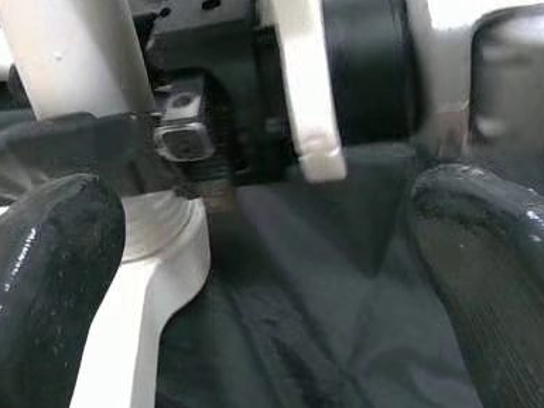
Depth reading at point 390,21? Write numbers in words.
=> Fourteen centimetres.
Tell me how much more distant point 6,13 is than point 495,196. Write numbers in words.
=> Seven centimetres.
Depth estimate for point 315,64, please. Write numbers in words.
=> Fourteen centimetres.
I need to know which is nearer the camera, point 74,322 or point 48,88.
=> Point 74,322.
